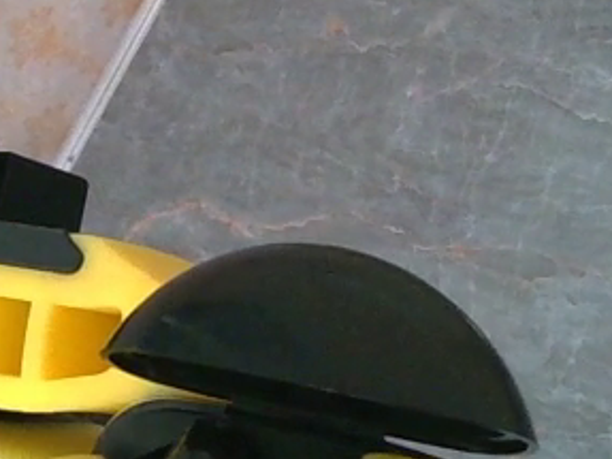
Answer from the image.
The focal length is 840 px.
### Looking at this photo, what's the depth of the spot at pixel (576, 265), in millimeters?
441 millimeters.

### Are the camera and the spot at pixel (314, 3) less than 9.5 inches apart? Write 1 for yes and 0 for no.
0

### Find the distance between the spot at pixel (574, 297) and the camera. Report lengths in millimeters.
439 millimeters.

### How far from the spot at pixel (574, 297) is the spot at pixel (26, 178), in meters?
0.323 meters.

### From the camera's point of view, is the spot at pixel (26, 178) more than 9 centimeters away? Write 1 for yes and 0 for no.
1

